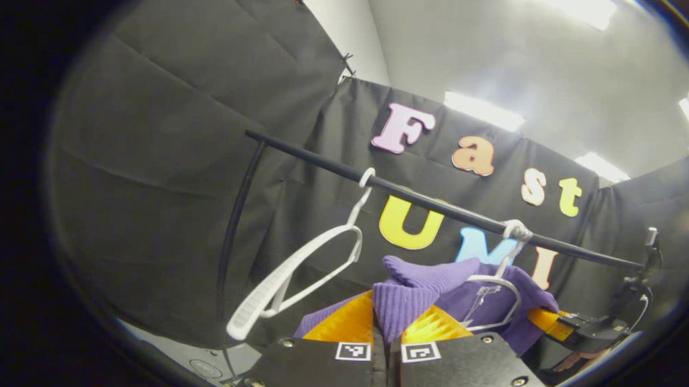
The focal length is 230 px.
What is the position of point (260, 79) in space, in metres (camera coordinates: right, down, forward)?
(-0.405, -0.562, 0.826)

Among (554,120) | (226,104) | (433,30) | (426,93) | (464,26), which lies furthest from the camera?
(426,93)

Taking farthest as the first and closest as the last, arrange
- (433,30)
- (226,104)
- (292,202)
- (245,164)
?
(433,30) → (292,202) → (245,164) → (226,104)

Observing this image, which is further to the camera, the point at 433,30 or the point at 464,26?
the point at 433,30

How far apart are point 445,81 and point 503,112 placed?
993mm

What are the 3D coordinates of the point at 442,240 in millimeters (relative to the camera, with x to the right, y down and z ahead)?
(453, 265, 953)

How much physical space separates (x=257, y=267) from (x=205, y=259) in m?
0.268

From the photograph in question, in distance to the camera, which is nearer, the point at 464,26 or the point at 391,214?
the point at 391,214

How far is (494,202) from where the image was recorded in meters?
0.931

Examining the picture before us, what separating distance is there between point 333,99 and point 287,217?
0.816m

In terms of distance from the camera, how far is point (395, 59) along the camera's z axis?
7.535 ft

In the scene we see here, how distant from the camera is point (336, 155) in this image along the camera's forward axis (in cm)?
114.4

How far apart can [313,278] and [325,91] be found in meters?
1.170

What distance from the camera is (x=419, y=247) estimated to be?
96.6cm

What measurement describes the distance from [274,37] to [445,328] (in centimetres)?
120.0

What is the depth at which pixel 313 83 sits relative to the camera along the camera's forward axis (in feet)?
3.642

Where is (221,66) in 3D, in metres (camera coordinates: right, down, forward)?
(-0.524, -0.541, 0.638)

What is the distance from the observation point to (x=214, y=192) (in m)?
0.816

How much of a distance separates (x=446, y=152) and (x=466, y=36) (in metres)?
1.697

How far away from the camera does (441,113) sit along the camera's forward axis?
1.132m

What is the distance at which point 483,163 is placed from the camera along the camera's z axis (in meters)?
0.997

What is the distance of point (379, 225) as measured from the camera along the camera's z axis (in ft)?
3.382

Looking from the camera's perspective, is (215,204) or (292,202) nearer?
(215,204)
